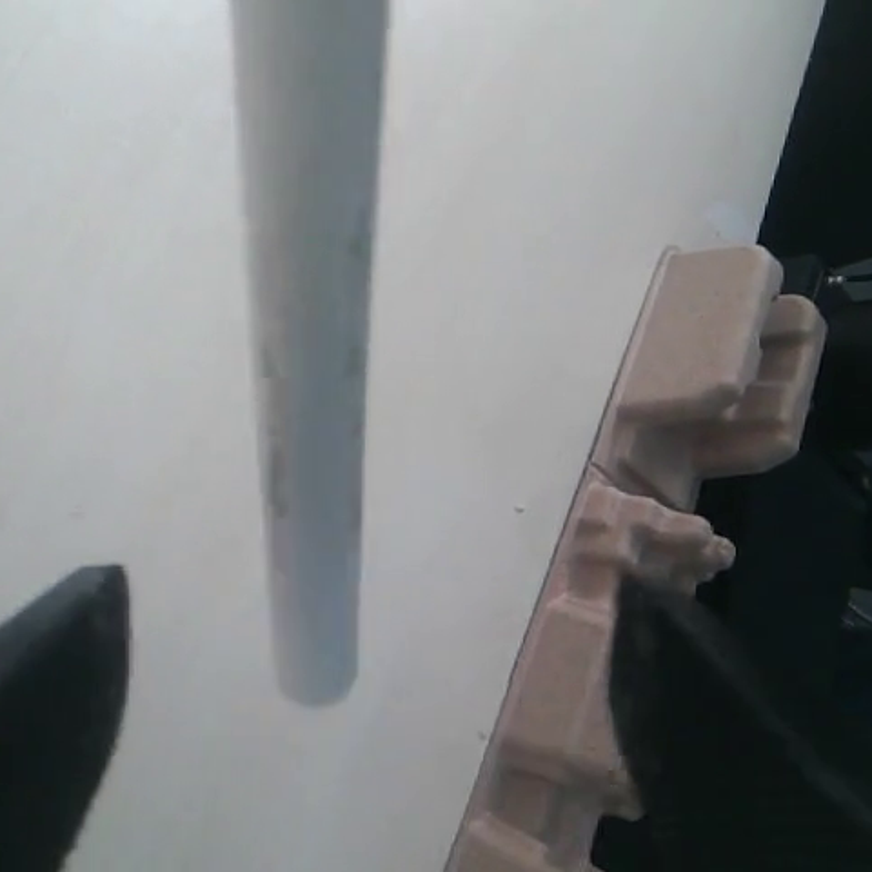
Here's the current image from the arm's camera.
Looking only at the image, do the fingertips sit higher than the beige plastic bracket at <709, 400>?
No.
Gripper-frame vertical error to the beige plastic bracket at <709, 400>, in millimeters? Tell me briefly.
It's 52 mm down in the gripper's frame.
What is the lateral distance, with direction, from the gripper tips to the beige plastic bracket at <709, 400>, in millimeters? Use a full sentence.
Seen from the wrist camera, the beige plastic bracket at <709, 400> is offset from the fingertips by 128 mm to the right.
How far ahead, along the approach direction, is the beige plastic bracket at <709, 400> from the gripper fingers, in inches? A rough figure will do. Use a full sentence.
The axial distance from the jaws to the beige plastic bracket at <709, 400> is 9 in.
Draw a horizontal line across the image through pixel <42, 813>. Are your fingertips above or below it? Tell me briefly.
In the image, the fingertips are above pixel <42, 813>.
